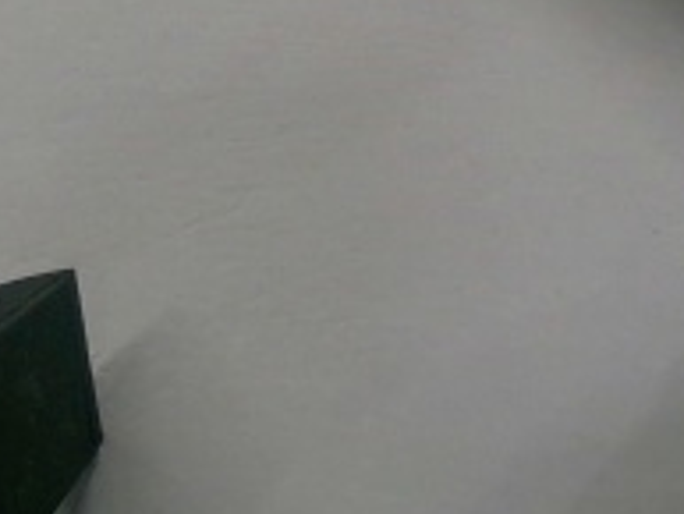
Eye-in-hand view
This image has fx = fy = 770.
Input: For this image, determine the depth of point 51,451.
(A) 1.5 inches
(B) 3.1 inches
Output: (B) 3.1 inches
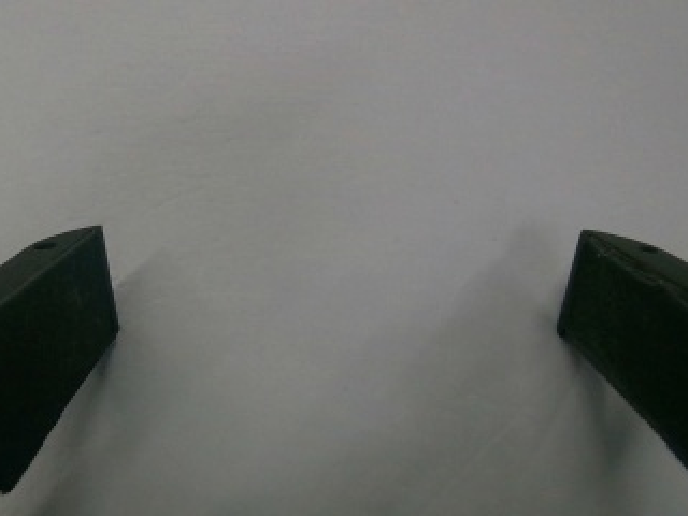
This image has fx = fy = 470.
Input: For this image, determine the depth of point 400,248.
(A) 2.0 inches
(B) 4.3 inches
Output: (B) 4.3 inches
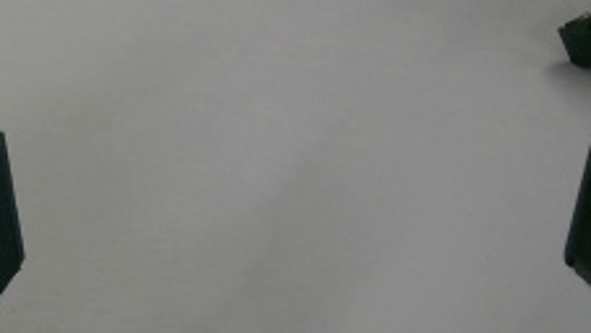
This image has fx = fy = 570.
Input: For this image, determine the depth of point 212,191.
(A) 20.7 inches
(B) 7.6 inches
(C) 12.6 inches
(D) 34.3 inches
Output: (B) 7.6 inches
